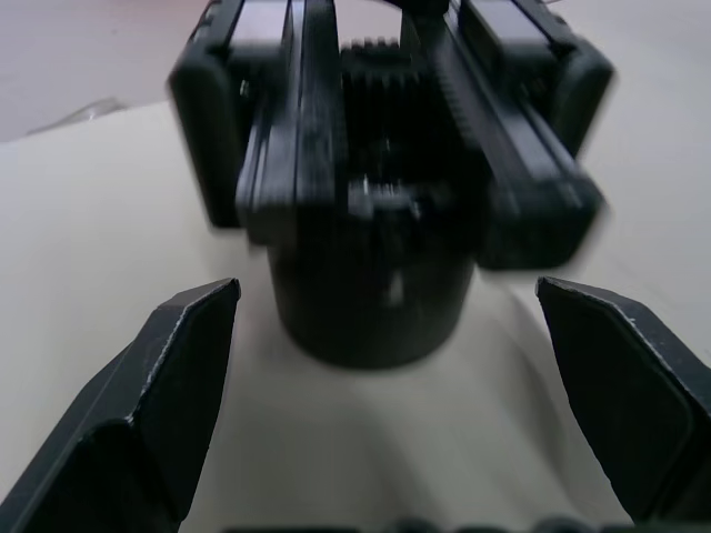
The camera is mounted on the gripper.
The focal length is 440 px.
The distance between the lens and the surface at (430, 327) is 9.5 cm.
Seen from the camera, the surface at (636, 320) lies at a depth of 7.0 cm.
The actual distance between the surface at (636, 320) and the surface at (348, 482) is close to 6.0 cm.
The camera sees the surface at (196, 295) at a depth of 8.0 cm.
